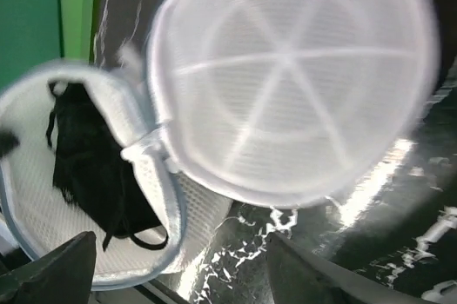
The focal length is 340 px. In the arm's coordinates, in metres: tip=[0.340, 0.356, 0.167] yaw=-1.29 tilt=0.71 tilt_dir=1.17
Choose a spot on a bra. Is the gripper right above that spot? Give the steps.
Bra: pixel (88, 157)
Where the gripper would land: (237, 192)
Error right in the image: about -0.140 m
Error up in the image: about -0.010 m, after correcting for the viewing angle (in raw pixels, the point is above the landing spot)
Image right, in the arm's axes = (cos(yaw), sin(yaw)) = (cos(-1.29), sin(-1.29)) = (0.277, -0.961)
Image up, in the arm's axes = (-sin(yaw), cos(yaw)) = (0.961, 0.277)
Move = error right * image right + error up * image up = -0.140 * (0.277, -0.961) + (-0.010) * (0.961, 0.277) = (-0.048, 0.132) m
New position = tip + move = (0.340, 0.356) + (-0.048, 0.132) = (0.292, 0.488) m
Distance to move = sqrt((-0.048)^2 + 0.132^2) = 0.140 m
Lined up (within 0.02 m)? 0.140 >= 0.02, so no
